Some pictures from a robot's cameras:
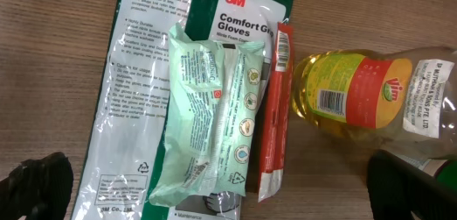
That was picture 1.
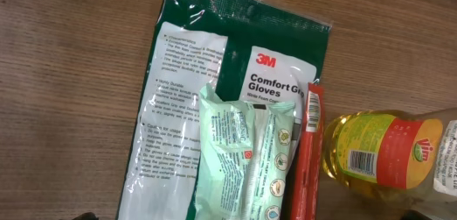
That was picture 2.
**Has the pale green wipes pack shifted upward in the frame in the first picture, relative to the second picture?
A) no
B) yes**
B) yes

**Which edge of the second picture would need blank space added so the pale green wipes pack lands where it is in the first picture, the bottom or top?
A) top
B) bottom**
B) bottom

